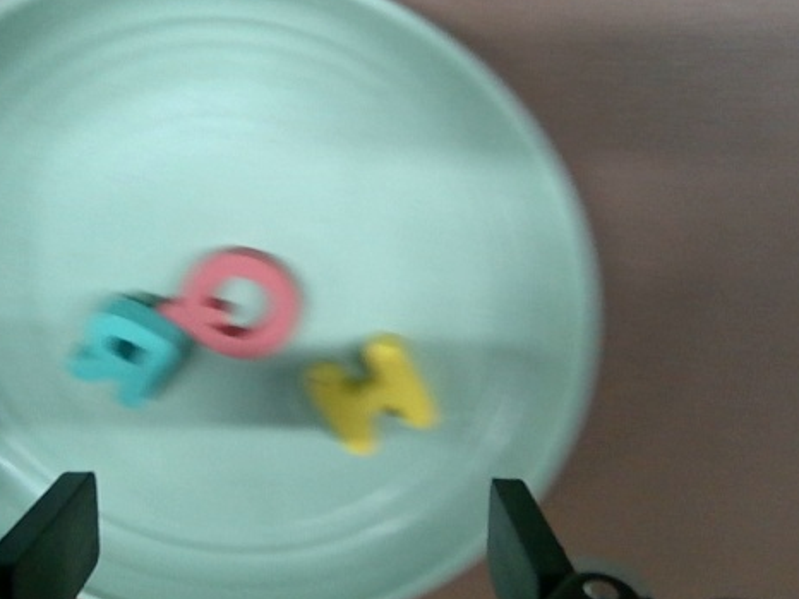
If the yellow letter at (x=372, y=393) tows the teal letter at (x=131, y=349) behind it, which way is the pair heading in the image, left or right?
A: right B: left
A: right

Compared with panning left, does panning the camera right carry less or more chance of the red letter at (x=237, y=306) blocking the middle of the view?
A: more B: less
B: less

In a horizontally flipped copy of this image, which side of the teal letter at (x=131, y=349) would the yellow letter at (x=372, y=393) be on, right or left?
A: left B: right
A: left

